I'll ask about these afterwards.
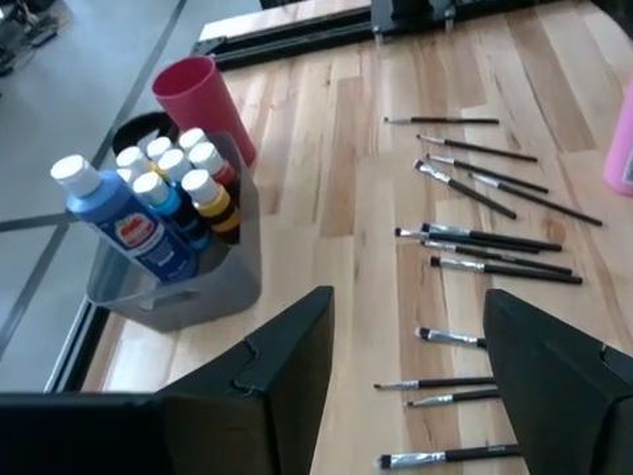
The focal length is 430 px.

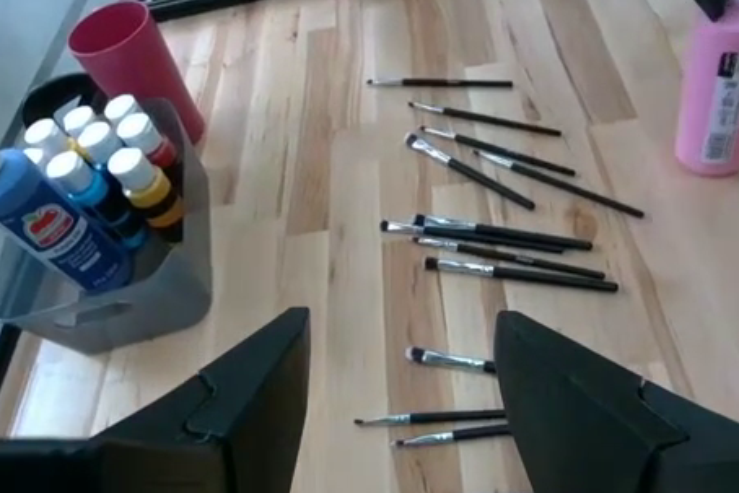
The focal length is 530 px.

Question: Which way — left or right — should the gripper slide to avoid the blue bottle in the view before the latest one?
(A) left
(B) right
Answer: B

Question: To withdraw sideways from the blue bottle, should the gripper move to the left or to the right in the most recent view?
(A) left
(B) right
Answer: B

